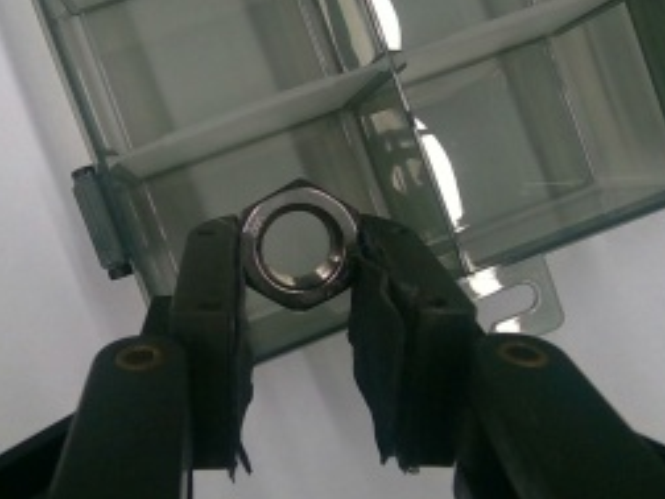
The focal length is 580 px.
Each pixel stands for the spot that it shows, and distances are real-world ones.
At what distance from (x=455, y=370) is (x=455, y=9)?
12.5 cm

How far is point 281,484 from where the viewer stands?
6.45 inches

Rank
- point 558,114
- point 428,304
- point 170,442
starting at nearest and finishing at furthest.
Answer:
point 170,442, point 428,304, point 558,114

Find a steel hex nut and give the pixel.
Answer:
(299, 241)

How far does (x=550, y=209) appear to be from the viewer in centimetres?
17.6

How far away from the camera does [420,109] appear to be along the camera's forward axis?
16.7 centimetres

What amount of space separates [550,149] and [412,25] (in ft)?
0.177

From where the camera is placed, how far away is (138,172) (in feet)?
0.441

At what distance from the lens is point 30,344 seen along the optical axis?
0.146m

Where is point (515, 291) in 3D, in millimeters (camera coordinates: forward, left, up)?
(139, -41, -10)

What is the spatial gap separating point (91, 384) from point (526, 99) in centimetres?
15.1

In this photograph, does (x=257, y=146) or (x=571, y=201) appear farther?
(x=571, y=201)

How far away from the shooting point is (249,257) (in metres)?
0.096

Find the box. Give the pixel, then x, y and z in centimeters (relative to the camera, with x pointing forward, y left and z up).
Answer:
(378, 69), at (12.1, -0.9, 3.7)

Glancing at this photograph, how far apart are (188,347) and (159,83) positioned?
0.332 ft

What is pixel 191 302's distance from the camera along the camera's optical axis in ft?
0.245

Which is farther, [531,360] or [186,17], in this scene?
[186,17]

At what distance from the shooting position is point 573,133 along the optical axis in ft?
0.582

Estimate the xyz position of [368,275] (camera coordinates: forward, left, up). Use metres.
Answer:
(0.091, -0.005, -0.004)
